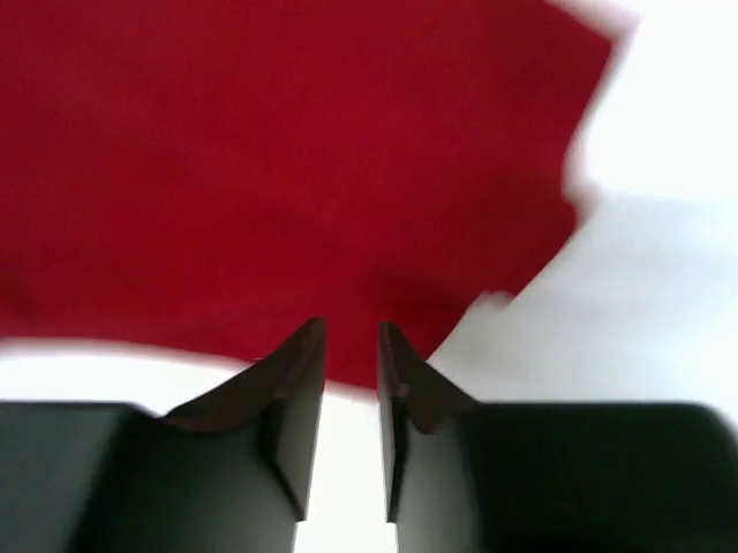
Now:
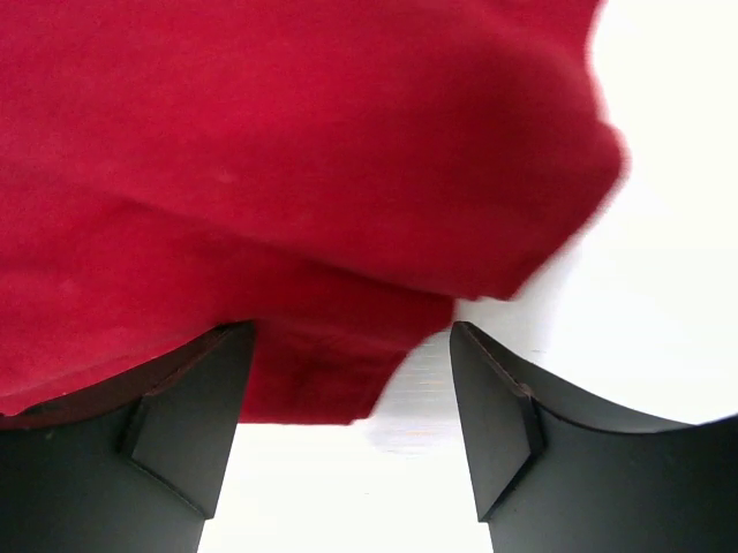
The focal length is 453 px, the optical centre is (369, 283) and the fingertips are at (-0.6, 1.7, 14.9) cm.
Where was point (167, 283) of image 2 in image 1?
[296, 265]
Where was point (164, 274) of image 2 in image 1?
[294, 259]
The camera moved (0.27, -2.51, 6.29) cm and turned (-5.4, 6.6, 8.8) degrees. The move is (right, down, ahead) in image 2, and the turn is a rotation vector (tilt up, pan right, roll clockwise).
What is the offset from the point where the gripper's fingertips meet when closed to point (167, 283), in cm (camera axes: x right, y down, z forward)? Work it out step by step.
Same point in image 1: (296, 265)
Lens distortion: small
With the camera's turn undone = (296, 265) rotated by (5.4, -6.6, -8.8) degrees = (235, 237)
Disparity in x = 235 - 167 = 68 px
Pixels from centre = 235 - 369 = -134 px
Depth = (focal length * move right - pixels from centre * move ahead) / disparity = (453 * 0.27 - (-134) * 6.29) / 68 = (122.31 - (-842.86)) / 68 = 965.17 / 68 = 14.2 cm
Right of the camera = (x - centre x) * depth / focal length = (167 - 369) * 14.2 / 453 = -6.3 cm
Down from the camera = (y - centre y) * depth / focal length = (283 - 283) * 14.2 / 453 = 0.0 cm
Offset = (right, down, depth) - fingertips = (-6.3, 0.0, 14.2) - (-0.6, 1.7, 14.9) = (-5.7, -1.7, -0.7) cm
Between the fingers? no
